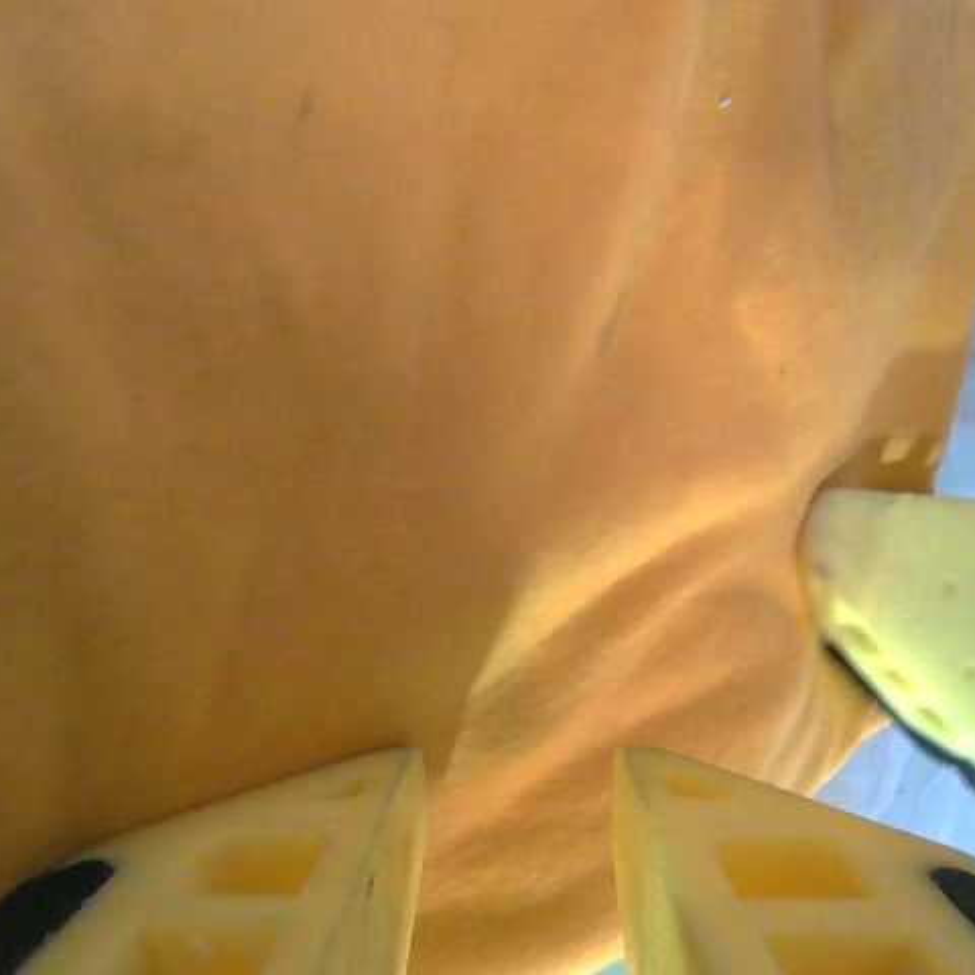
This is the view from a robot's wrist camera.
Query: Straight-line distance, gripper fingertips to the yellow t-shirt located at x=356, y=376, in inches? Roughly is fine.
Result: 2 inches away.
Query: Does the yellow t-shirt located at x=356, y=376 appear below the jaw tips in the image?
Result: No.
